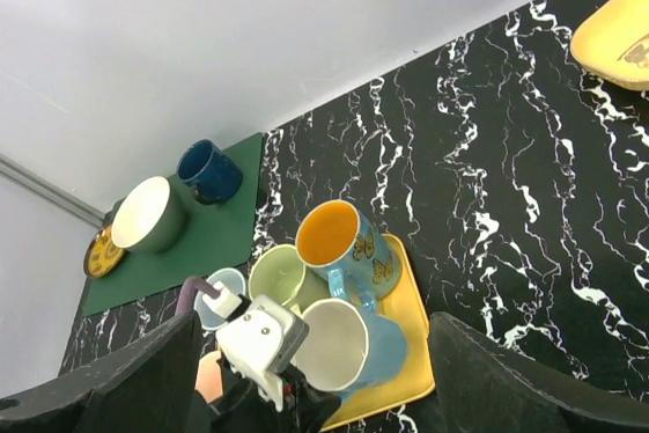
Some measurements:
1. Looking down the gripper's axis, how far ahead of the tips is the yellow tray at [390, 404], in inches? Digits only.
4.7
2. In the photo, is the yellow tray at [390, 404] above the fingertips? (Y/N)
N.
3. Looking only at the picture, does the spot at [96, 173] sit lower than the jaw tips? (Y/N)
N.
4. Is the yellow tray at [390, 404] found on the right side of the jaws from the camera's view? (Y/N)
Y.
